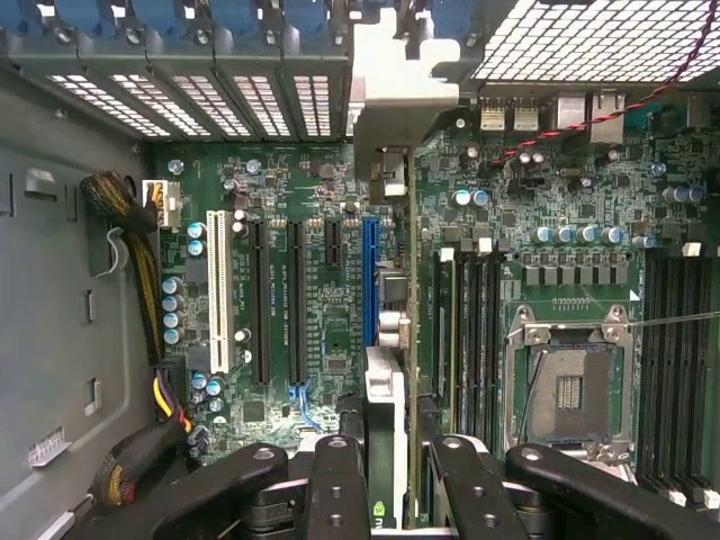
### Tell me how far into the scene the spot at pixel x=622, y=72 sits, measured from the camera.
Roughly 20 centimetres.

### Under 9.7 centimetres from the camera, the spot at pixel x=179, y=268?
Nope.

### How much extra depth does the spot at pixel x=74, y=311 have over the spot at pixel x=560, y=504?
Roughly 8 centimetres.

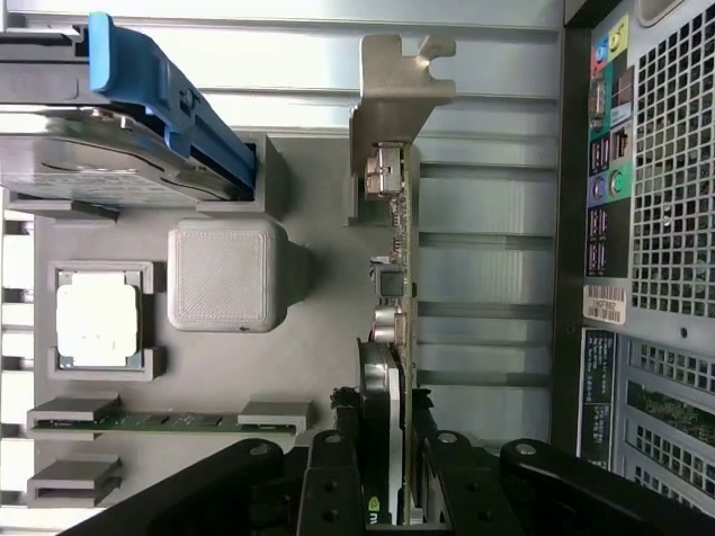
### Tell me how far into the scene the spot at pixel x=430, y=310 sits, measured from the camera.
Roughly 26 centimetres.

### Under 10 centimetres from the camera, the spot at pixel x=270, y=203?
Nope.

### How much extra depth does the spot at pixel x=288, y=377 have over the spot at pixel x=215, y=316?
Roughly 14 centimetres.

